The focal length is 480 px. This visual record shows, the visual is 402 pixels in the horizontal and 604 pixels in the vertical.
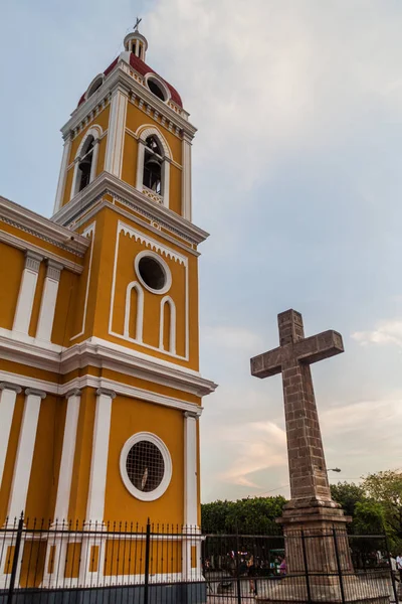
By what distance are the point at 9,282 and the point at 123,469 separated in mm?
6270

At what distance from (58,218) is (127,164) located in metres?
3.38

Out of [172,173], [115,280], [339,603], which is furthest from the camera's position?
[172,173]

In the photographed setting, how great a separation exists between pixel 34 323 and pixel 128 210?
5.25 meters

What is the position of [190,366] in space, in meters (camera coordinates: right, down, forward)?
(-0.37, 2.25, 16.53)

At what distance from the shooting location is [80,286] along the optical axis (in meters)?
15.5

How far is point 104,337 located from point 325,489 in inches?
289

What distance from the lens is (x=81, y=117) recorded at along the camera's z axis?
2116 centimetres

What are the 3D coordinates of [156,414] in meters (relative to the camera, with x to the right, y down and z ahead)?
(-1.36, 3.42, 14.49)

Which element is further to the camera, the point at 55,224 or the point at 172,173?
the point at 172,173

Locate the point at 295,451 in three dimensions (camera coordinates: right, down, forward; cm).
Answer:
(248, 390, 1243)

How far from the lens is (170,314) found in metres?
16.8

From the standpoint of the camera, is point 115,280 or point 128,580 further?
point 115,280

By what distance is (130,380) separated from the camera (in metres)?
14.0

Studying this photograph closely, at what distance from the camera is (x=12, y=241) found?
14203mm

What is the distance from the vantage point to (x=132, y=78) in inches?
781

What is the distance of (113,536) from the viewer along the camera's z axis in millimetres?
11953

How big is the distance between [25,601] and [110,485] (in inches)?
120

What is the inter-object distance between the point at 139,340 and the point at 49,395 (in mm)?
3191

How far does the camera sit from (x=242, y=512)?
41.8m

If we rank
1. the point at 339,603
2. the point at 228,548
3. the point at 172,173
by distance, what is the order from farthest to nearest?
the point at 172,173 > the point at 228,548 > the point at 339,603

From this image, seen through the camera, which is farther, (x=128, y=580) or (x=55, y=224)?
(x=55, y=224)

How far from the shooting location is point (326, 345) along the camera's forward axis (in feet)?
43.7
